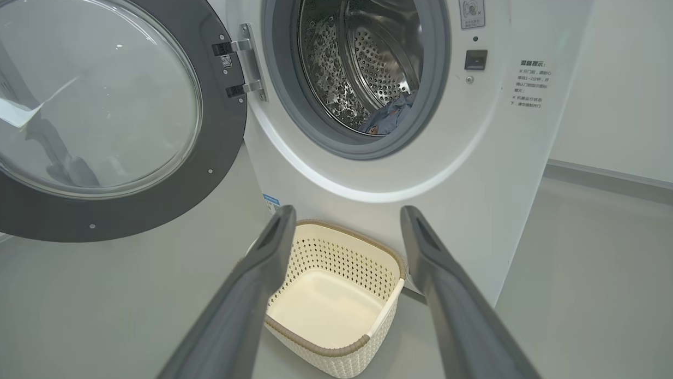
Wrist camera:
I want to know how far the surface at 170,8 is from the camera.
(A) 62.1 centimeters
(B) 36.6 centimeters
B
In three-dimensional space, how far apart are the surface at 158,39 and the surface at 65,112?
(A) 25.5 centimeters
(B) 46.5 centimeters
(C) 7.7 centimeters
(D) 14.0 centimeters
D
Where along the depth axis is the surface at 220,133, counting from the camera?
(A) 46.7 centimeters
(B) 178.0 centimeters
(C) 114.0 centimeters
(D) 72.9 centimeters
A
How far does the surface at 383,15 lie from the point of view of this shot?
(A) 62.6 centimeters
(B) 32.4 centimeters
A
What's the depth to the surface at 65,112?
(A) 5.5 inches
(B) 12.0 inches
B
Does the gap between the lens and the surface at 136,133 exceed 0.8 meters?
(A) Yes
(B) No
B
